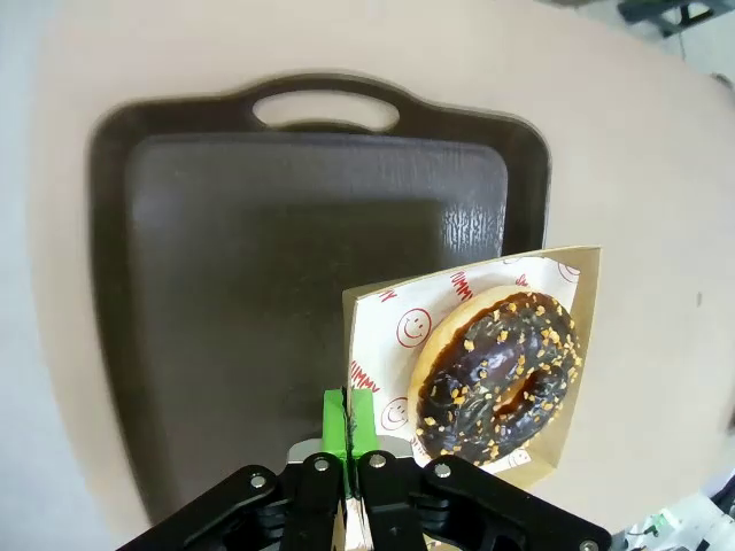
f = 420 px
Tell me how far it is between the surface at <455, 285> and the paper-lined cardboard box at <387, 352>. Looks like 1.4in.
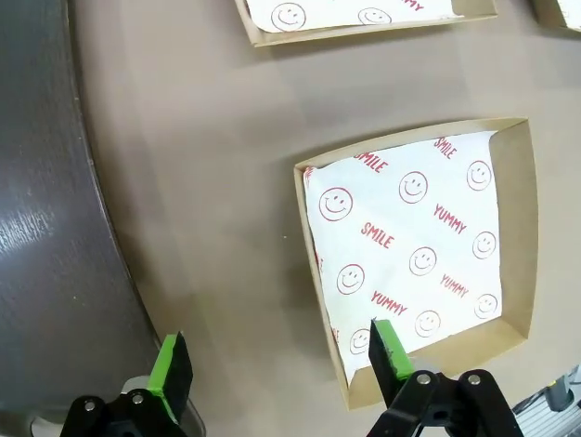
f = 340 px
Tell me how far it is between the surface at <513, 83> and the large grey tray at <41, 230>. Looks like 12.0in.
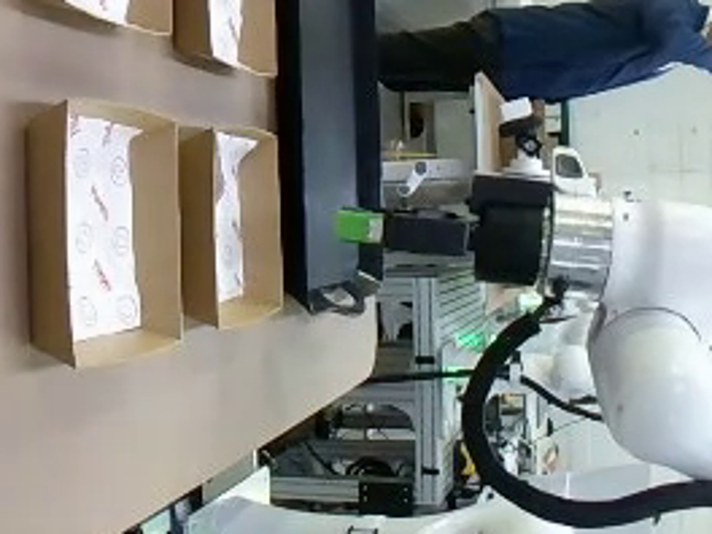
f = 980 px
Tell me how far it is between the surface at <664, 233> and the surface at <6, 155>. Looks like 19.7in.
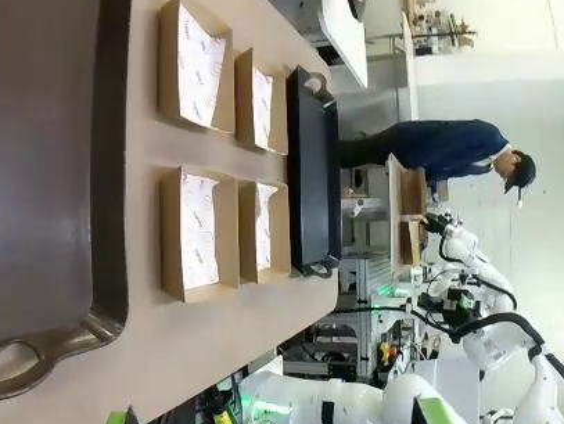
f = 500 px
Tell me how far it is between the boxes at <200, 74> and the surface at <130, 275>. Looks like 10.5in.
